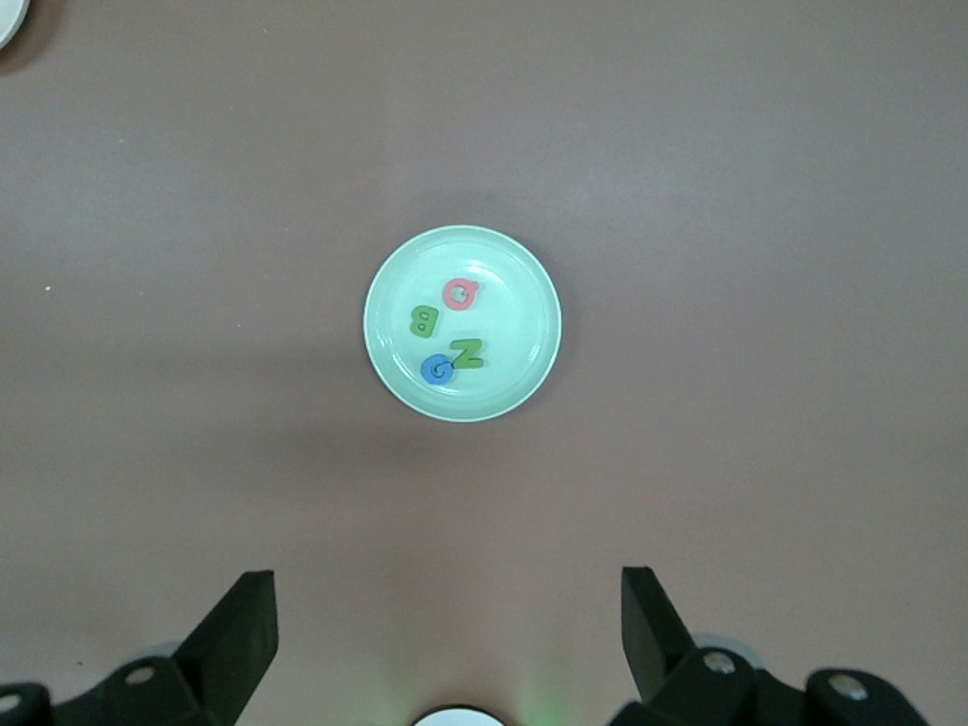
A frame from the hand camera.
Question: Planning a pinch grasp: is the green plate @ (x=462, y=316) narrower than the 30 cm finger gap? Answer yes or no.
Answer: yes

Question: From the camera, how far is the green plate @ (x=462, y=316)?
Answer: 607 mm

